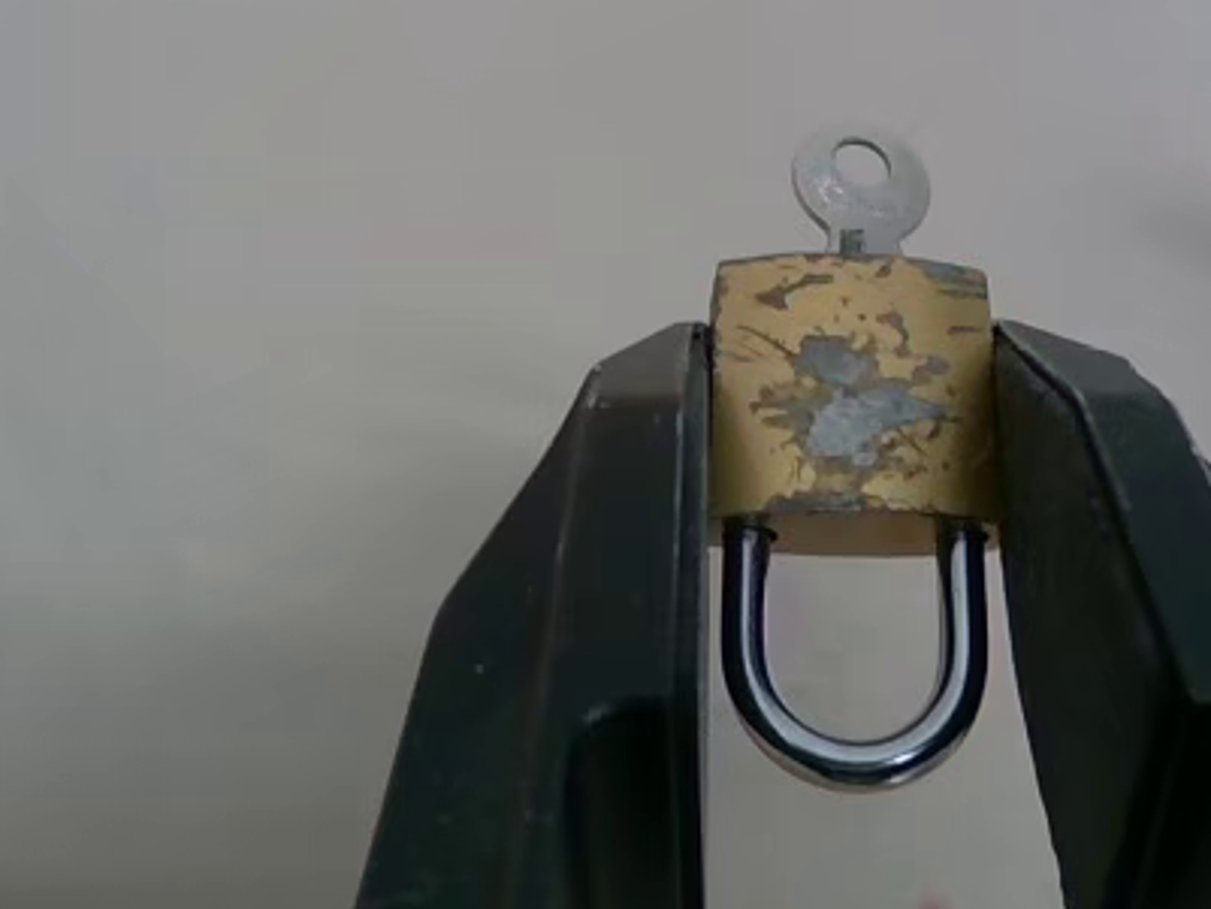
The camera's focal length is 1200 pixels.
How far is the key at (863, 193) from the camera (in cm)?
10.8
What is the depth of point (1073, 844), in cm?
7.2
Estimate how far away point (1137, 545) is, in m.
0.068
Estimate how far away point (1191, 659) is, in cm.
6.2
